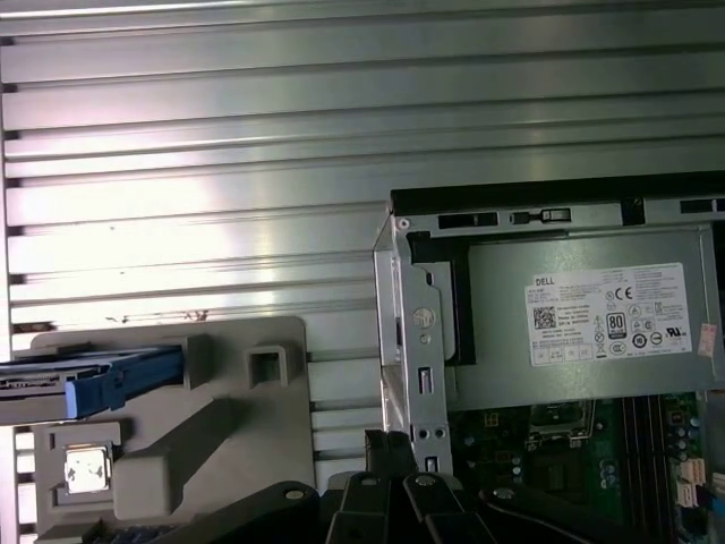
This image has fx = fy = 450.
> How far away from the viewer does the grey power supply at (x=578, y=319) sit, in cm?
20.9 centimetres.
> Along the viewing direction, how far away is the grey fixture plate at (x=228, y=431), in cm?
34.7 centimetres.
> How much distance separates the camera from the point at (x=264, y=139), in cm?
36.9 centimetres.
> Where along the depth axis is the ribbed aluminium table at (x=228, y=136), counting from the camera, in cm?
36.9 centimetres.
